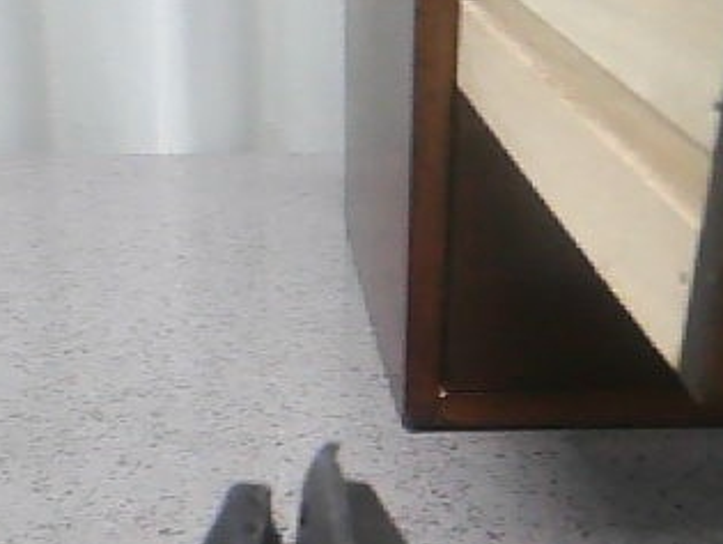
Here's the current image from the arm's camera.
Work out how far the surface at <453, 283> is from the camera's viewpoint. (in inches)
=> 14.0in.
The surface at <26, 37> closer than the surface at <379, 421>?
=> No.
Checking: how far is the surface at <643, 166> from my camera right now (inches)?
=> 7.7in.
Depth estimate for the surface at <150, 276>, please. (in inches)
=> 20.5in.
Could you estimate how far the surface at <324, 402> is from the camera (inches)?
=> 15.4in.
